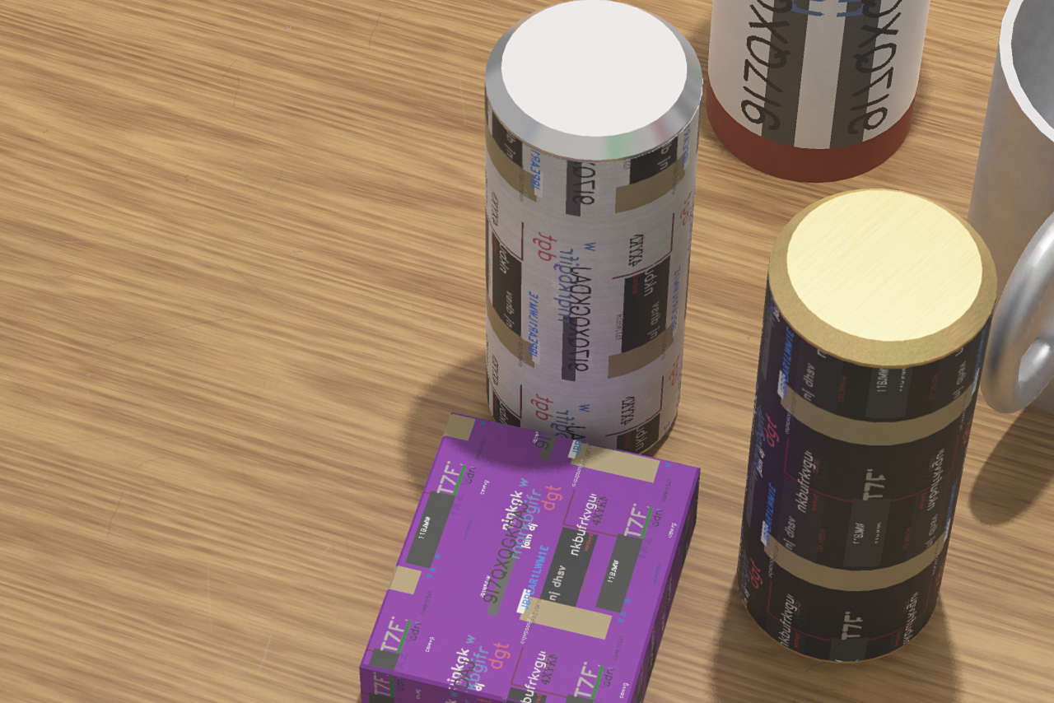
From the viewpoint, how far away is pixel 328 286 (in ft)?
3.008

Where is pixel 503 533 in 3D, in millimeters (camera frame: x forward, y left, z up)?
(833, 6, -47)

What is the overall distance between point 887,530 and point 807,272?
0.078 m

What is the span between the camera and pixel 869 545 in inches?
31.25

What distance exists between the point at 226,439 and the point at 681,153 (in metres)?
0.169

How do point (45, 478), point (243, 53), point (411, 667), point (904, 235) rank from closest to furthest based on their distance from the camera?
point (904, 235) < point (411, 667) < point (45, 478) < point (243, 53)

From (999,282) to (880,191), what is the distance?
0.120 metres

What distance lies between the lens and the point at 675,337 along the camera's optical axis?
0.850 m

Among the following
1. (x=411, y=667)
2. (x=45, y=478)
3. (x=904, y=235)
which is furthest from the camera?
(x=45, y=478)

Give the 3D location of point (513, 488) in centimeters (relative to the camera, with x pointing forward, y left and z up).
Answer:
(84.2, 0.4, -3.6)

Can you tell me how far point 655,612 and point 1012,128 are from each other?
154 millimetres

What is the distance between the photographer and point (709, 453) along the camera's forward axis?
88.2cm

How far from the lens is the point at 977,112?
0.959 m

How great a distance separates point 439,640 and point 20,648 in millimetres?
113

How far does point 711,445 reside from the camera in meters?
0.884

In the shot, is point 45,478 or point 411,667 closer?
point 411,667

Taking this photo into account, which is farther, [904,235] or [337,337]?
[337,337]

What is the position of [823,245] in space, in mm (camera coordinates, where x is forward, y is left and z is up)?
(753, -69, 25)

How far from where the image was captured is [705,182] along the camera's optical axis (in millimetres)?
942

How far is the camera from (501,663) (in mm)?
809

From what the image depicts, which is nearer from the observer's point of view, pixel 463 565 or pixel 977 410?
pixel 463 565

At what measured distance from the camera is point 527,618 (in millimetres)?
817

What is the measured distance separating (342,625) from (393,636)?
0.120 feet
